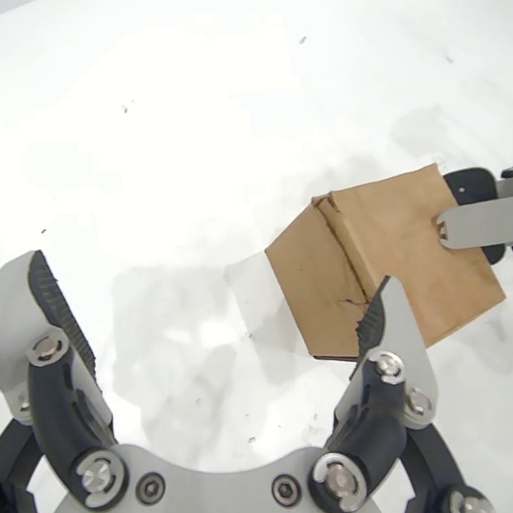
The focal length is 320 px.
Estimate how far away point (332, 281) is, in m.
0.170
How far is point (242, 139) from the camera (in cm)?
24.8
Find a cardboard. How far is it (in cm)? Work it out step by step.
Pixel: (330, 260)
Endpoints: (289, 308), (438, 242)
Size in the image = sqrt((438 - 289)^2 + (308 - 242)^2) = 163 px
Physical size: about 9.3 cm
Distance = focal length * physical size / size in the image = 320 * 9.3 / 163 = 18.3 cm
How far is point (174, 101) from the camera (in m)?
0.247
